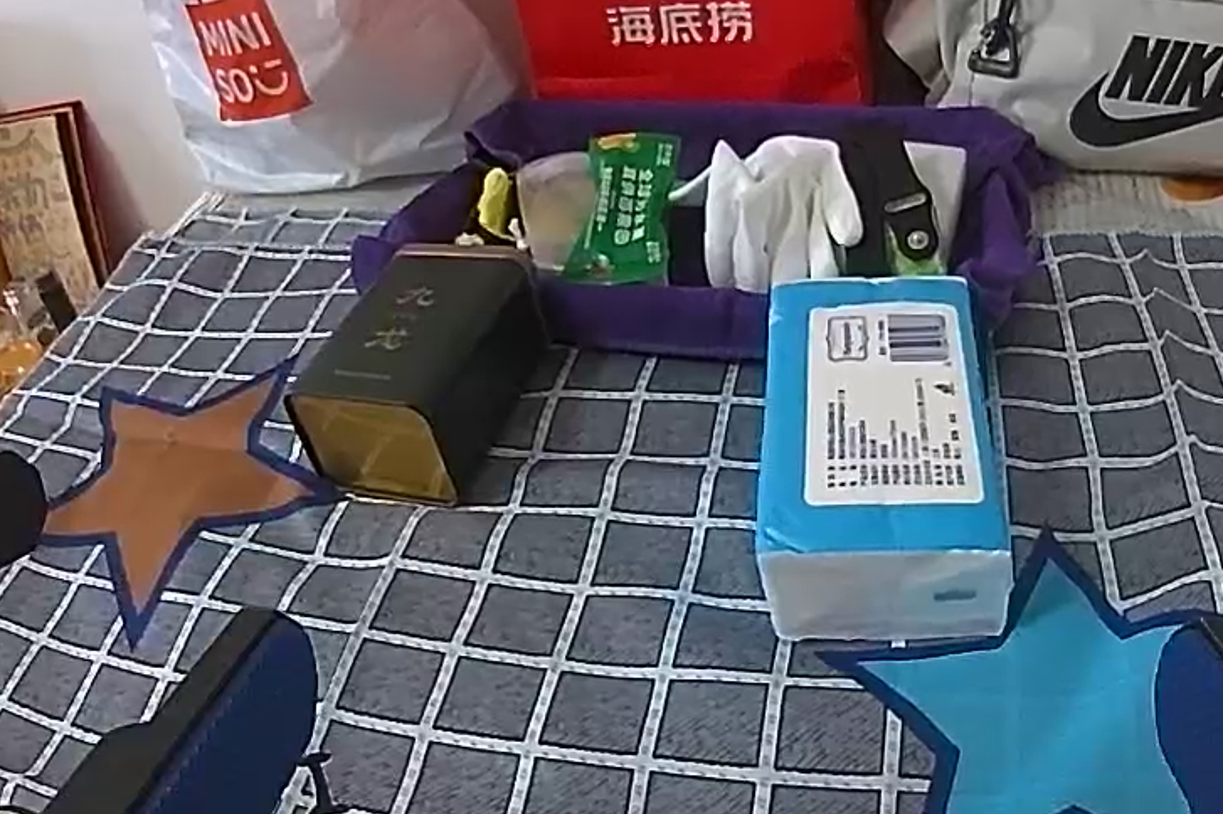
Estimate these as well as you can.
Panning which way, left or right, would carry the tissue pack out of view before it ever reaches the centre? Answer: Left.
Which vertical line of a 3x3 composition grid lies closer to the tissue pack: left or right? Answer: Right.
